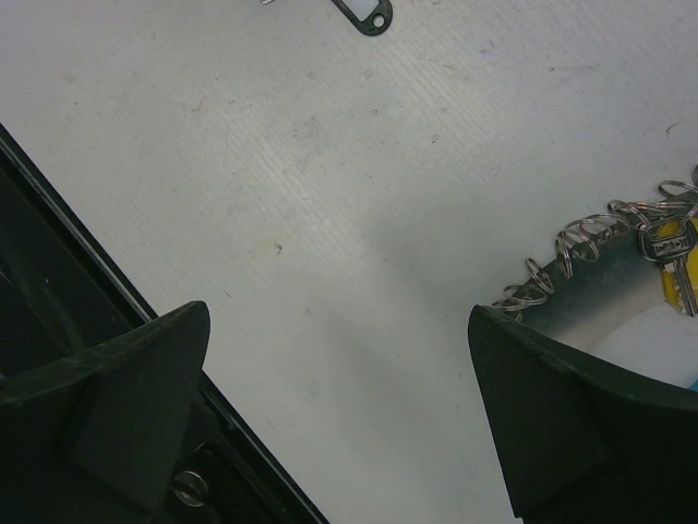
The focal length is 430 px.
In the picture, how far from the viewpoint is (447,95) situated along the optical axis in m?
0.236

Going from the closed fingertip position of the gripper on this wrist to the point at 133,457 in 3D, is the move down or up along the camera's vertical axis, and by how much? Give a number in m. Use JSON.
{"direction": "down", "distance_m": 0.026}

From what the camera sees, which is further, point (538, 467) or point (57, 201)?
point (57, 201)

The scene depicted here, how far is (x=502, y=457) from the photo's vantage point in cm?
11.9

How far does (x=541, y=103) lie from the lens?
22.5 cm

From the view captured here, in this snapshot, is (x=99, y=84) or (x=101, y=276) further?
(x=101, y=276)

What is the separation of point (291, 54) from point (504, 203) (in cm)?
15.1

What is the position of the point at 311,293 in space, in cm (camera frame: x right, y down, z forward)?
(-2.3, 2.1, 27.6)

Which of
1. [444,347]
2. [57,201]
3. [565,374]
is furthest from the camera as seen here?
[57,201]

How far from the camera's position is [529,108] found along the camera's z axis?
22.7cm

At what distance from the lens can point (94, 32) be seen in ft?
0.919

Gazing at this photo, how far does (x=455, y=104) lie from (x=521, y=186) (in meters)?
0.058

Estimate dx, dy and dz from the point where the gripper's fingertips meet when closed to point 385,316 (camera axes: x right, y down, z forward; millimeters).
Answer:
(27, 16, 117)

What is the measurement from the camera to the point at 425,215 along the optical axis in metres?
0.250

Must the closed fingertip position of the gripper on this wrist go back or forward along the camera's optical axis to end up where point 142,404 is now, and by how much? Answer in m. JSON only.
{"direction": "back", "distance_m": 0.049}

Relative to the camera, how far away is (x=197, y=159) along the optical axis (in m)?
0.279

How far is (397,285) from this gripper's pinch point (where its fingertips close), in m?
0.117

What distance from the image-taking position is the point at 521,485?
0.347ft

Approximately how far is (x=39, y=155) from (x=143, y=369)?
29.0cm

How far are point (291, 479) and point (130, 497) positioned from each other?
240mm

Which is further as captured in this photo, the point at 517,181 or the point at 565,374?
the point at 517,181

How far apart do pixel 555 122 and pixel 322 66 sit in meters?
0.133

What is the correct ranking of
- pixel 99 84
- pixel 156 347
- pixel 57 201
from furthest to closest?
pixel 57 201
pixel 99 84
pixel 156 347

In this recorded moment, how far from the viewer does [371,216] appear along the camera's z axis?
25.8 centimetres

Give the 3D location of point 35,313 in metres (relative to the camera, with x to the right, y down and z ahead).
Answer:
(-0.245, 0.042, 0.335)

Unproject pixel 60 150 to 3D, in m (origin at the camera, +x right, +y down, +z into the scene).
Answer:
(-0.204, -0.079, 0.303)

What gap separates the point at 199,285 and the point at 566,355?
25.1cm
